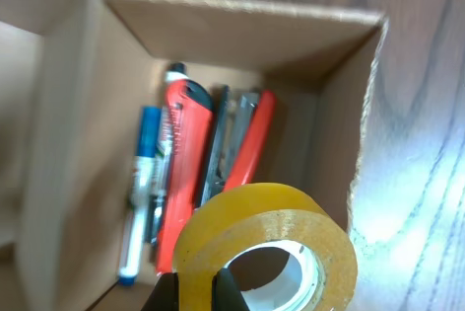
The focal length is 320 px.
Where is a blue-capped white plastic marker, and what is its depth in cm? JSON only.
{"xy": [152, 112], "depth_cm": 23.9}
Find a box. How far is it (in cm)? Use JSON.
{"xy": [98, 46], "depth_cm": 16.8}
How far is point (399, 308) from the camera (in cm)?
23.8
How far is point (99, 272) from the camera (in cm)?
22.8
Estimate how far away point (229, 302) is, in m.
0.073
